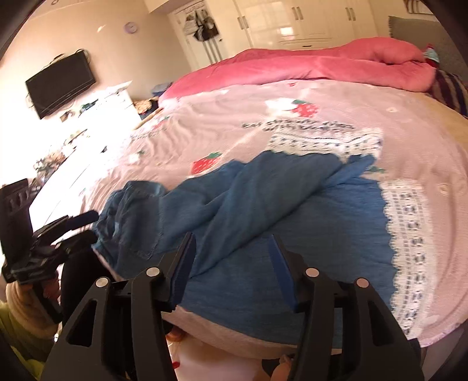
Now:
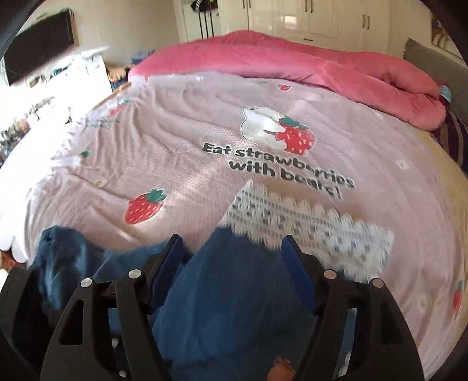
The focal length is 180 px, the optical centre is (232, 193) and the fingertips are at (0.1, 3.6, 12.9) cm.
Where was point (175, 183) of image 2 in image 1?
[227, 145]
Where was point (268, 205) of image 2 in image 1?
[293, 137]
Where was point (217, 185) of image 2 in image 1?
[257, 139]
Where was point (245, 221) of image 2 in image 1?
[280, 146]
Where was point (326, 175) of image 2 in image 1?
[331, 124]
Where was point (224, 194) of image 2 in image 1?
[262, 142]
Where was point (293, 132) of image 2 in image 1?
[303, 106]
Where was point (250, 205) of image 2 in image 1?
[281, 139]
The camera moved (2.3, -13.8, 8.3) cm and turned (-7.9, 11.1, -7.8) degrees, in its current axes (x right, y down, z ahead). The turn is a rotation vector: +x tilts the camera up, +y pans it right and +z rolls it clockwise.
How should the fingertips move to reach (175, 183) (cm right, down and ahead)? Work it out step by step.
Same point in image 1: (227, 145)
Lens distortion: small
Corrected for the turn = (227, 145) rotated by (7.9, -11.1, 7.8) degrees = (199, 113)
Parallax in y = 113 - 183 = -70 px
Pixels from centre = 113 - 193 = -80 px
Depth = (focal length * move down - pixels from centre * move ahead) / parallax = (180 * (-13.8) - (-80) * 8.3) / (-70) = (-2484 - (-664)) / (-70) = -1820 / (-70) = 26.0 cm
Right of the camera ≈ -8.5 cm
Down from the camera ≈ -1.5 cm
Offset = (right, down, depth) - fingertips = (-8.5, -1.5, 26.0) - (0.1, 3.6, 12.9) = (-8.6, -5.1, 13.1) cm
If I closed now, would that point be between the fingertips? no
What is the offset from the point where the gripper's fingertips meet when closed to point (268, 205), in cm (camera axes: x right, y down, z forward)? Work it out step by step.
Same point in image 1: (293, 137)
Lens distortion: small
Corrected for the turn = (293, 137) rotated by (7.9, -11.1, 7.8) degrees = (267, 119)
Parallax in y = 119 - 205 = -86 px
Pixels from centre = 119 - 193 = -74 px
Depth = (focal length * move down - pixels from centre * move ahead) / parallax = (180 * (-13.8) - (-74) * 8.3) / (-86) = (-2484 - (-614.2)) / (-86) = -1869.8 / (-86) = 21.7 cm
Right of the camera ≈ 4.5 cm
Down from the camera ≈ 1.4 cm
Offset = (right, down, depth) - fingertips = (4.5, 1.4, 21.7) - (0.1, 3.6, 12.9) = (4.4, -2.2, 8.8) cm
If I closed now, would that point be between the fingertips? no
